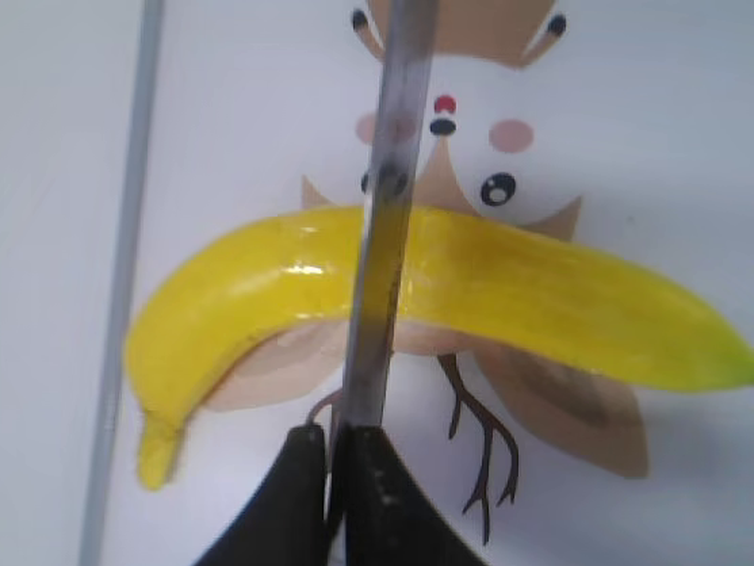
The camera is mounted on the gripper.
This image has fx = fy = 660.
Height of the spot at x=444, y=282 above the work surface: 1.3 in.
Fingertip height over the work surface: 4.0 in.
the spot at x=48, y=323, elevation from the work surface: 0.0 in.
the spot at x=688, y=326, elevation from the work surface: 1.1 in.
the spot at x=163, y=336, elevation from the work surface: 1.3 in.
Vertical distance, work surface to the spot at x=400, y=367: 0.0 in.
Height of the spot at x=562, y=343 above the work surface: 1.1 in.
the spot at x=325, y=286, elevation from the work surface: 1.4 in.
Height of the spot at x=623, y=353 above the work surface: 1.1 in.
